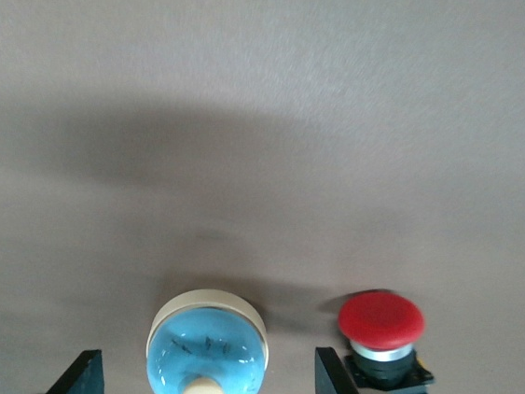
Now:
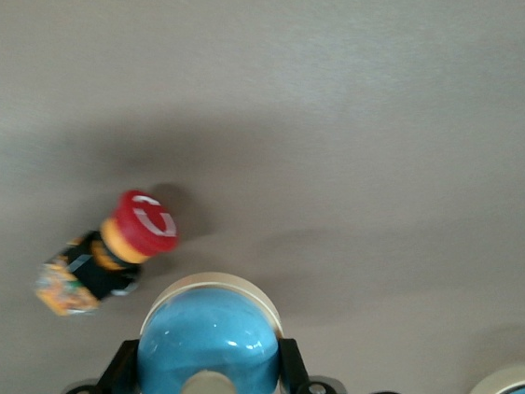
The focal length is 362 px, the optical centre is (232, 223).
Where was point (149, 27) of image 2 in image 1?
out of view
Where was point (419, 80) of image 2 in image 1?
out of view
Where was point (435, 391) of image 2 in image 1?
[114, 295]
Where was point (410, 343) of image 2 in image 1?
[89, 216]
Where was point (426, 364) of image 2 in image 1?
[107, 254]
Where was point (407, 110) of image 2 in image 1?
out of view
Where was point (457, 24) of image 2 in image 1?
out of view
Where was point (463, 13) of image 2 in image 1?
out of view
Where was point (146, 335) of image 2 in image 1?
moved
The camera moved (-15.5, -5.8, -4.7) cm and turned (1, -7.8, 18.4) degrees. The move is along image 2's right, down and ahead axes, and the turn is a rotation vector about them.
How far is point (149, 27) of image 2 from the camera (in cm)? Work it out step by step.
Match in image 1: out of view, so can't triangulate
Depth by eye ~ 17.9 cm
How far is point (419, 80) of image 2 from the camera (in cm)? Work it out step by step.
Match in image 1: out of view, so can't triangulate
Depth by eye ~ 18.2 cm
